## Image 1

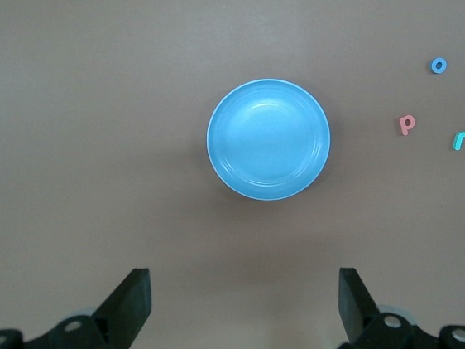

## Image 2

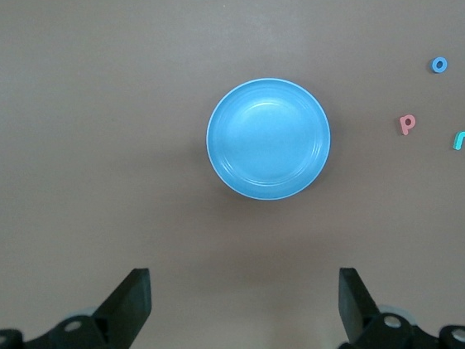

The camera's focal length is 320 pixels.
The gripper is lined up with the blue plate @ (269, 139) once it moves 2 centimeters right and 5 centimeters up.
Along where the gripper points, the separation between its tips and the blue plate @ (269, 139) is 37 centimeters.
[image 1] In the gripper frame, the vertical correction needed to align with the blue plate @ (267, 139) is 5 centimeters up.
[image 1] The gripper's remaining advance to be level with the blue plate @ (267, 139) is 37 centimeters.
